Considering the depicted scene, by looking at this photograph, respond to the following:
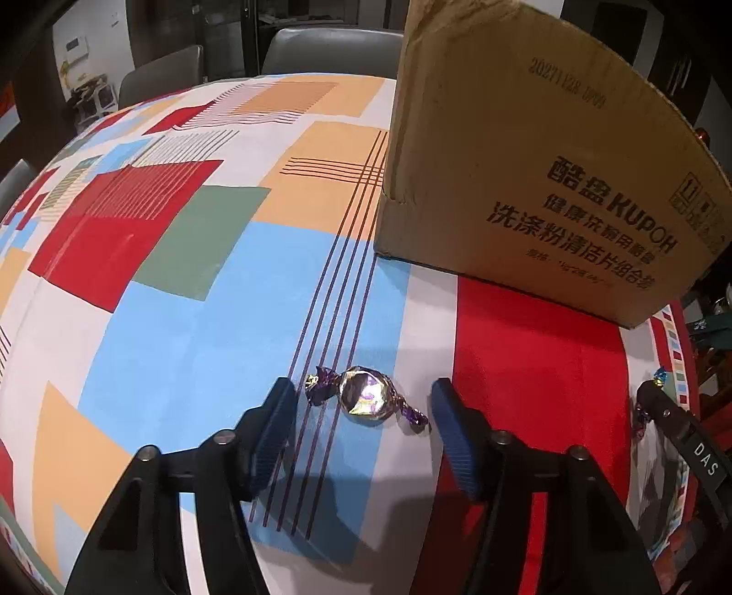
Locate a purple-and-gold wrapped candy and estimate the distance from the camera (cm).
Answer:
[366, 397], 11.5 cm

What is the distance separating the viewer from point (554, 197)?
9.7cm

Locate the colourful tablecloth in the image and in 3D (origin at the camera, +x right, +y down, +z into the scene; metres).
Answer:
[174, 348], at (-0.104, 0.021, 0.130)

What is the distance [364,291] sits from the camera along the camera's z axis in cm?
15.7

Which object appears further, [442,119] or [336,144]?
[336,144]

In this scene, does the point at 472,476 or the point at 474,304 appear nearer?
the point at 472,476

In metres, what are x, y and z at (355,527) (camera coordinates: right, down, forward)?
(-0.003, 0.095, 0.097)

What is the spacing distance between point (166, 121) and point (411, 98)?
46.6 cm

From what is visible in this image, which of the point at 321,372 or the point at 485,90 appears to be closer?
the point at 485,90

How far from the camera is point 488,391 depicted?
13.3 centimetres

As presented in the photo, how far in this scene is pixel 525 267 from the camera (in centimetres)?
14.1

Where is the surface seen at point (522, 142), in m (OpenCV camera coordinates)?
(0.062, -0.065, 0.081)

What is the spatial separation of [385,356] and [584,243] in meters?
0.123

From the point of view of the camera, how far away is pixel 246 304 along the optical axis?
0.482 ft

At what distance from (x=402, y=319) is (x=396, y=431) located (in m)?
0.059

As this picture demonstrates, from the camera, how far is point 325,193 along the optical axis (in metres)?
0.196

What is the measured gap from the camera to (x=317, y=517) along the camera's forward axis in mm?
98

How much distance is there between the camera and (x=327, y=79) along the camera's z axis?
0.369 meters

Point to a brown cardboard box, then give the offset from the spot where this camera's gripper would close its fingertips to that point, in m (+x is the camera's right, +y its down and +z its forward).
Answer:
[540, 151], offset (0.071, -0.098, -0.049)

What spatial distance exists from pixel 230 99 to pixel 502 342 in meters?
0.500
